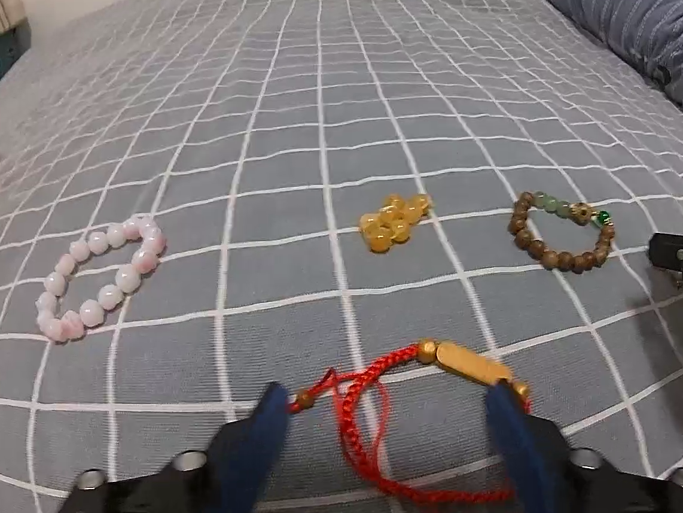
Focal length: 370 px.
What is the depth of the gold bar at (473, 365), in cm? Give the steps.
True size ≈ 2.8 cm
Endpoints: (436, 351), (511, 380)
Apparent size = √((511 − 436)² + (380 − 351)²) = 80 px
Distance from the camera = focal length × true size ÷ apparent size = 370 × 2.8 ÷ 80 = 12.9 cm
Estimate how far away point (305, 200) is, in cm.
17.4
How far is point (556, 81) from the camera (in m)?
0.343
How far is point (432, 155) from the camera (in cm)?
20.5
